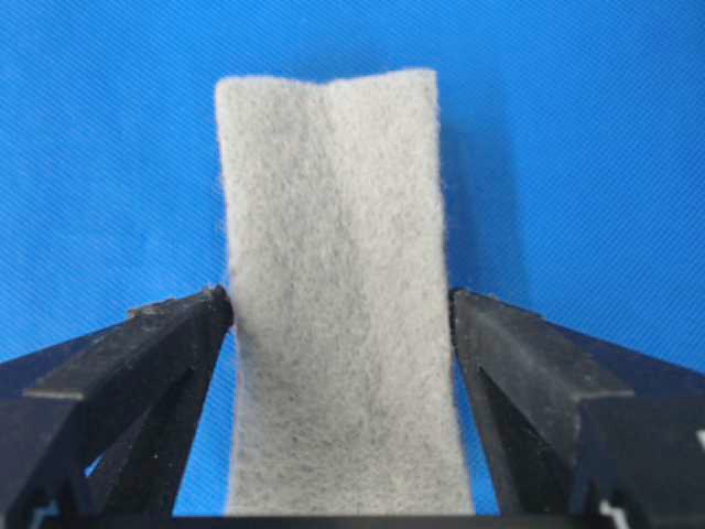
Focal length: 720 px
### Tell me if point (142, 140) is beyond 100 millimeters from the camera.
Yes.

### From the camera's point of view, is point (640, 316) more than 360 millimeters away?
No.

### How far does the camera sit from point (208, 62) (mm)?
190

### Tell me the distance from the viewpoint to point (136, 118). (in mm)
188

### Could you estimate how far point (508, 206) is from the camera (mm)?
188

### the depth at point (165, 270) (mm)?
182

